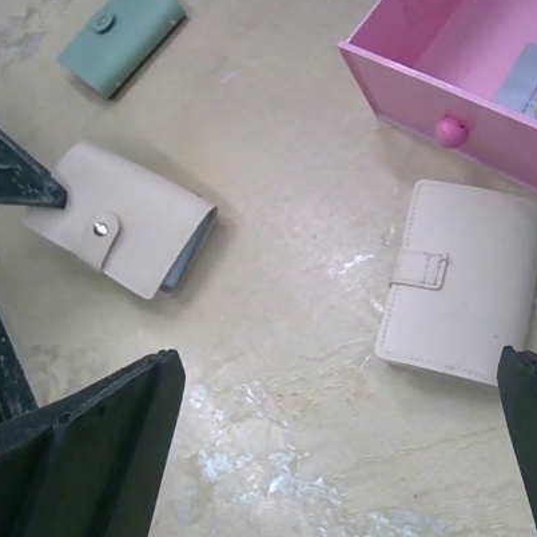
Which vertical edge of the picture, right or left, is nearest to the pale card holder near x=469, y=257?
right

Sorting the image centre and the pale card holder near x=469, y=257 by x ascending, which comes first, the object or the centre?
the centre

